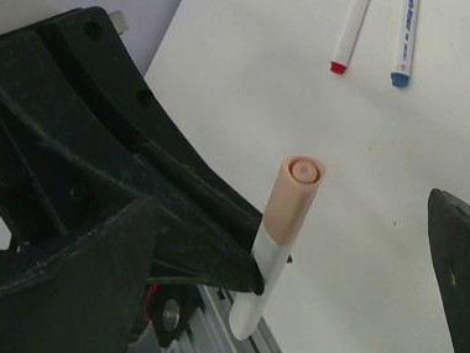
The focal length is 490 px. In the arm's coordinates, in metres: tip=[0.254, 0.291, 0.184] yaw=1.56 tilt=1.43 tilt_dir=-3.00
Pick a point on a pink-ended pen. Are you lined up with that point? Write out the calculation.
Pink-ended pen: at (301, 174)
Where the gripper would land if it went straight down: (290, 203)
Offset right in the image ≈ 0.016 m
Offset up in the image ≈ 0.001 m
Image right, in the arm's axes = (cos(yaw), sin(yaw)) = (cos(1.56), sin(1.56)) = (0.011, 1.000)
Image up, in the arm's axes = (-sin(yaw), cos(yaw)) = (-1.000, 0.011)
Move = offset right × image right + offset up × image up = 0.016 × (0.011, 1.000) + 0.001 × (-1.000, 0.011) = (-0.001, 0.016) m
Goal = tip + move = (0.254, 0.291) + (-0.001, 0.016) = (0.253, 0.307) m
Distance to move = √((-0.001)² + 0.016²) = 0.016 m
Lined up (within 0.02 m)? 0.016 < 0.02, so yes
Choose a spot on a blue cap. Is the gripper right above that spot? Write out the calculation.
Blue cap: at (400, 81)
Where the gripper would land if it went straight down: (290, 203)
Offset right in the image ≈ -0.051 m, after correcting for the viewing angle (in raw pixels, the point is right of the landing spot)
Offset up in the image ≈ 0.140 m
Image right, in the arm's axes = (cos(yaw), sin(yaw)) = (cos(1.56), sin(1.56)) = (0.011, 1.000)
Image up, in the arm's axes = (-sin(yaw), cos(yaw)) = (-1.000, 0.011)
Move = offset right × image right + offset up × image up = -0.051 × (0.011, 1.000) + 0.140 × (-1.000, 0.011) = (-0.141, -0.049) m
Goal = tip + move = (0.254, 0.291) + (-0.141, -0.049) = (0.113, 0.242) m
Distance to move = √((-0.141)² + (-0.049)²) = 0.149 m
Lined up (within 0.02 m)? 0.149 ≥ 0.02, so no
